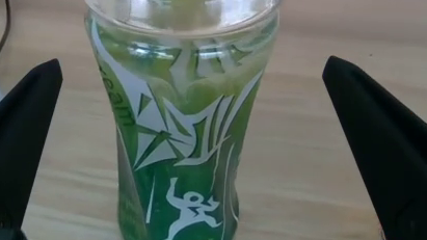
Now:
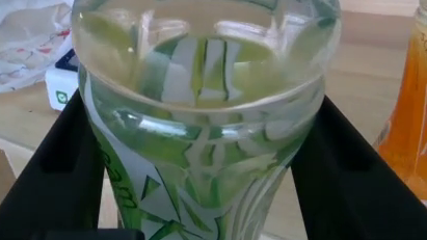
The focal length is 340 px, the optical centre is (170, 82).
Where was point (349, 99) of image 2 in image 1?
[298, 119]
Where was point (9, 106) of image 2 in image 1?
out of view
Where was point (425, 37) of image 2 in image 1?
out of view
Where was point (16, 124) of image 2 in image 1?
out of view
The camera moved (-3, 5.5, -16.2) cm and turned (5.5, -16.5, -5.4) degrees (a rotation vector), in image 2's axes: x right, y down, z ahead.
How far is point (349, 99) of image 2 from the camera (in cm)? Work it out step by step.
Match in image 1: (298, 119)
Lens distortion: small
Corrected for the turn = (298, 119) rotated by (-5.5, 16.5, 5.4) degrees = (424, 182)
Disparity in y = 182 - 99 = 83 px
Pixels from centre = 182 - 82 = 100 px
Depth = (focal length × move down - pixels from centre × move ahead) / disparity = (340 × 5.5 - 100 × (-16.2)) / 83 = (1870 - (-1620)) / 83 = 3490 / 83 = 42.0 cm
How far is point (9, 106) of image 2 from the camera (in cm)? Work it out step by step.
Match in image 1: out of view, so can't triangulate
Depth ≈ 47.5 cm
